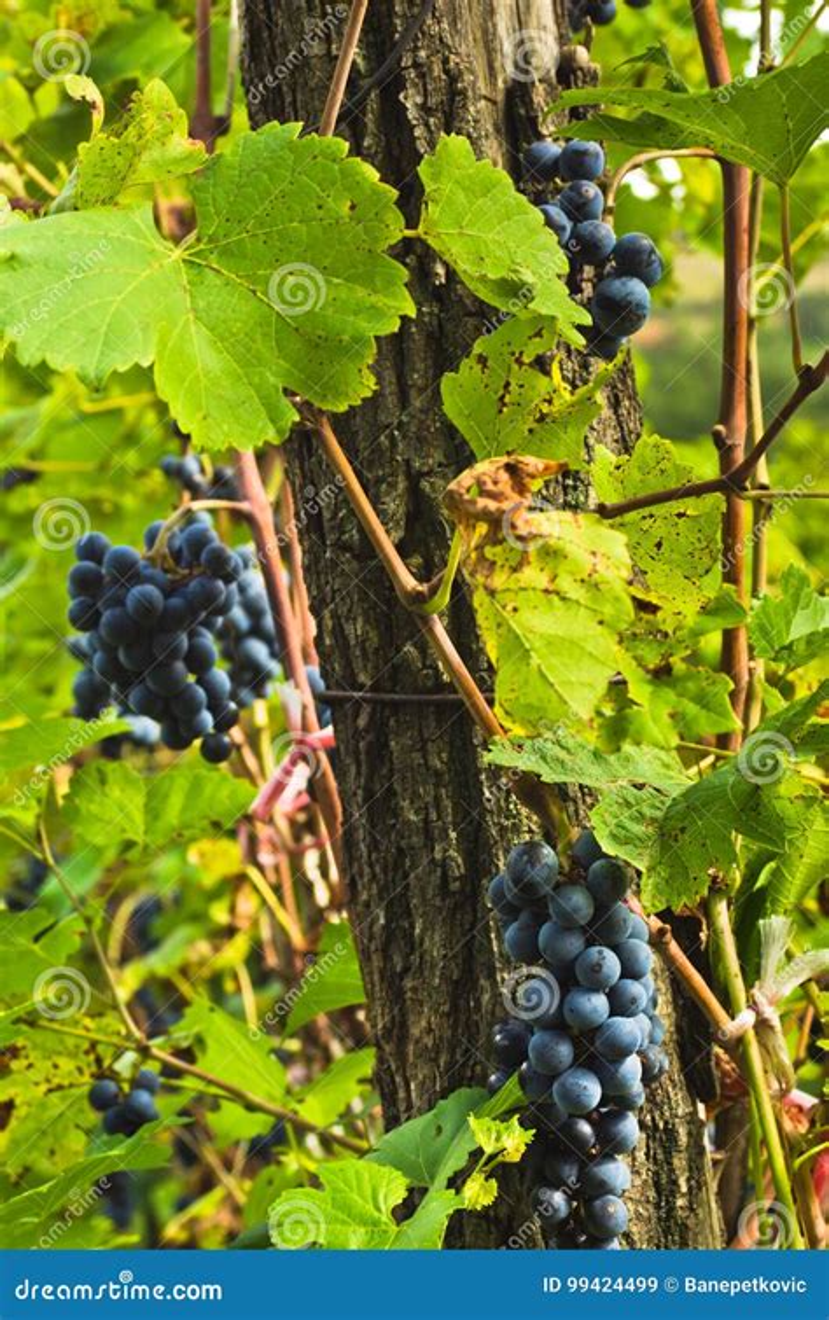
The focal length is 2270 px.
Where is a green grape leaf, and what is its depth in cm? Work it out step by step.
Pixel: (541, 595)
Endpoints: (502, 462), (579, 717)
Span in pixels = √((579 - 502)² + (717 - 462)²) = 266 px
True span ≈ 8.0 cm
Distance = focal length · true span / span in pixels = 2270 · 8.0 / 266 = 68.3 cm
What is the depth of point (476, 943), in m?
0.809
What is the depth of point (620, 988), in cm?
72.5
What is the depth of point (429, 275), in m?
0.819
